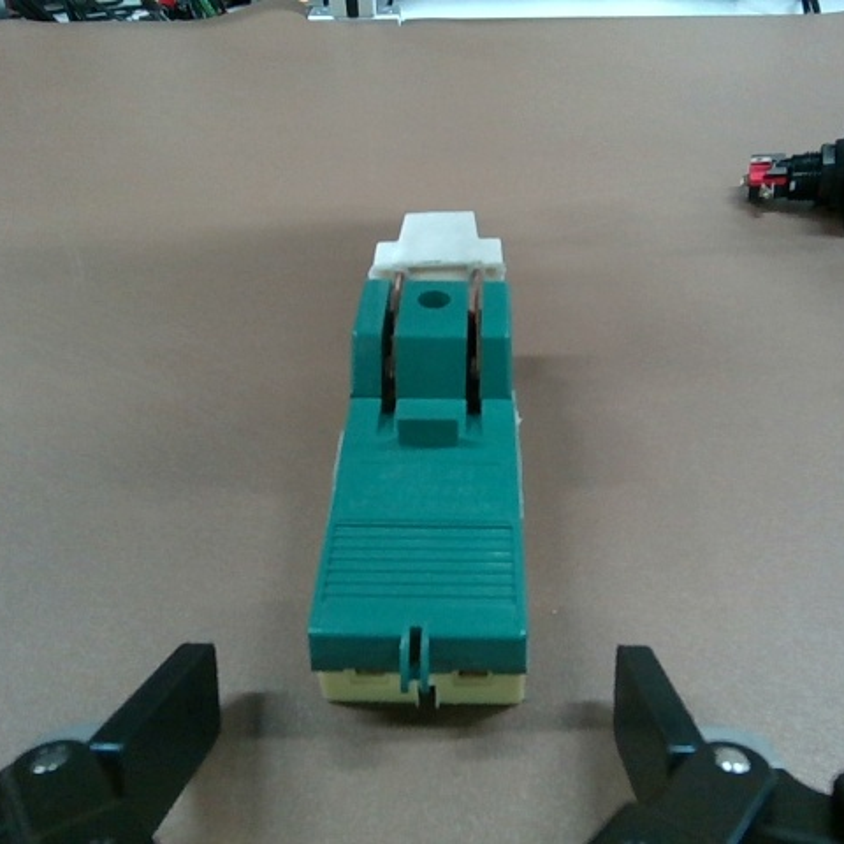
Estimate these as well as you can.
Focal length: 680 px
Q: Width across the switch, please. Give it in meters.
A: 0.043 m
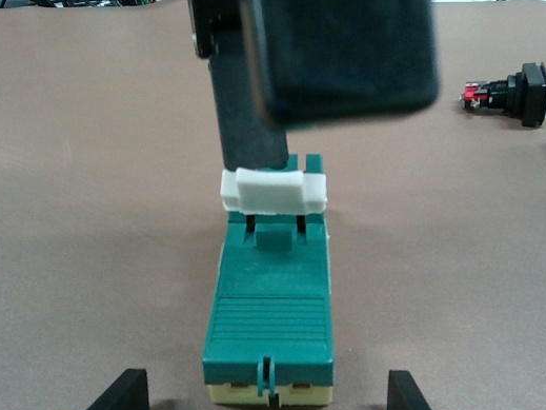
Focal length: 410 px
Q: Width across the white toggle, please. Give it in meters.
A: 0.018 m
